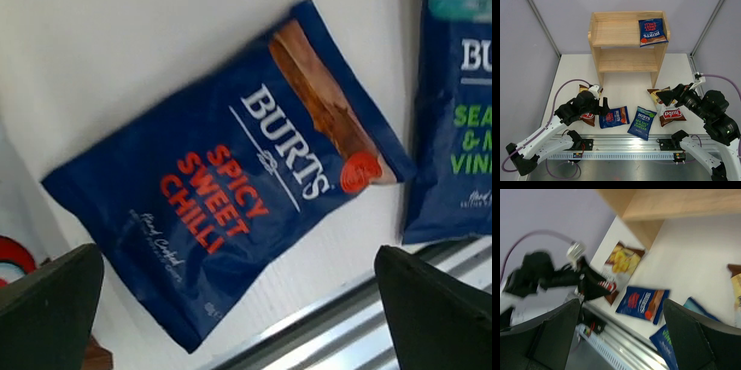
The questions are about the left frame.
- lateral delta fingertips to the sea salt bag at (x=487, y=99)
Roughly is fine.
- right by 17cm
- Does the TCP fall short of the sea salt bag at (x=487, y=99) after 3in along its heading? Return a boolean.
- true
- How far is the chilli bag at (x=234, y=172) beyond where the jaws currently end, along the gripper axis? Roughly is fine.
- roughly 11cm
